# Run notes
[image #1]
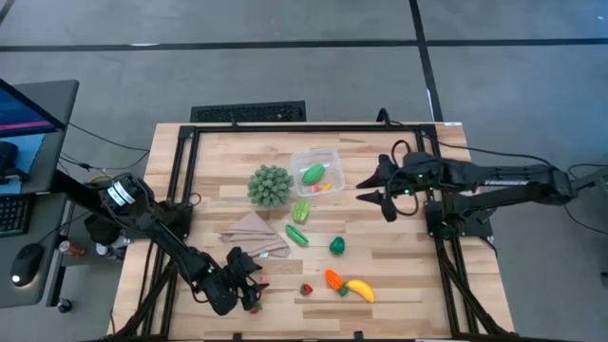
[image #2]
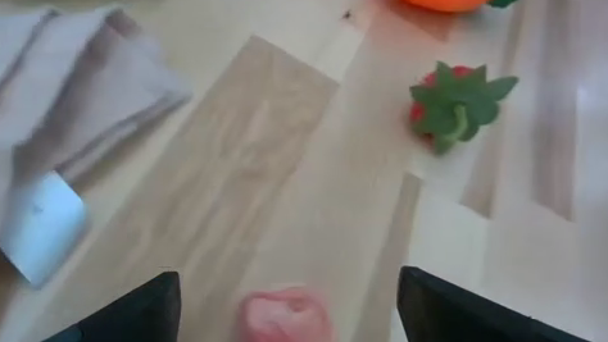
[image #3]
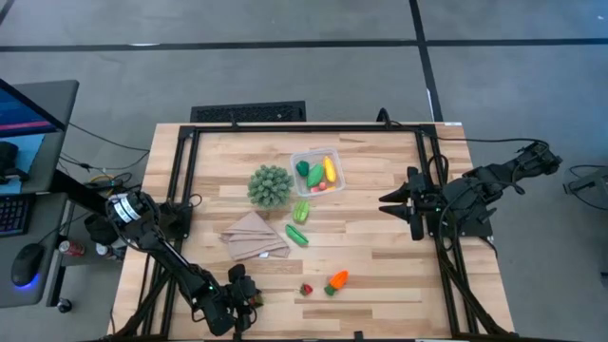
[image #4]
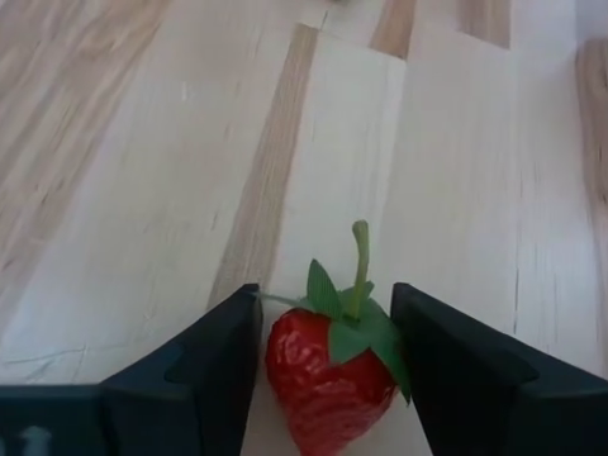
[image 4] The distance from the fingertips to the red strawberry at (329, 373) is 2.4 centimeters.
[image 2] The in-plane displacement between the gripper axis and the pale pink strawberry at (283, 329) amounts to 0.1 centimeters left and 1.3 centimeters down.
